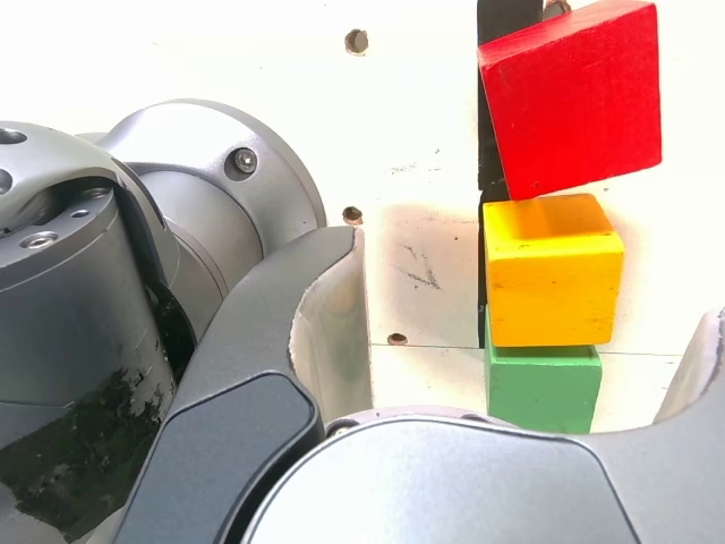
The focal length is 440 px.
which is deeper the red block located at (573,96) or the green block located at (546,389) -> The green block.
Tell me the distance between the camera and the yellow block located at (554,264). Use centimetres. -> 14.0 centimetres.
